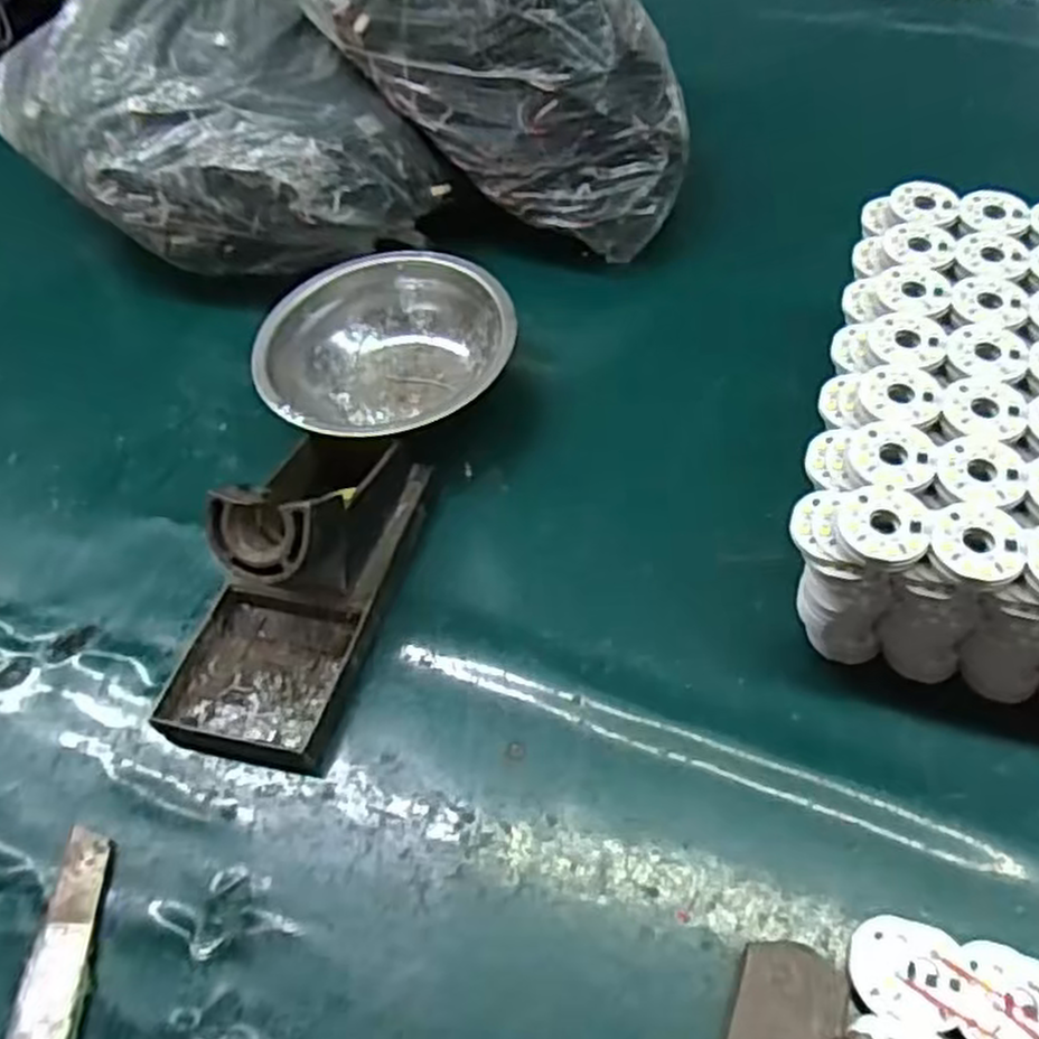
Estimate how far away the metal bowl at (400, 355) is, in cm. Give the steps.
Opposite edges: (251, 379), (516, 314)
True span: about 14.3 cm
Span in the image = sqrt((516 - 251)^2 + (379 - 314)^2) = 273 px
Focal length: about 850 px
Distance = focal length * true span / span in the image = 850 * 14.3 / 273 = 44.5 cm
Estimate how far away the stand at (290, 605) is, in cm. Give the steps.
Opposite edges: (339, 440), (253, 765)
True span: about 14.0 cm
Span in the image = sqrt((339 - 253)^2 + (765 - 440)^2) = 336 px
Distance = focal length * true span / span in the image = 850 * 14.0 / 336 = 35.4 cm
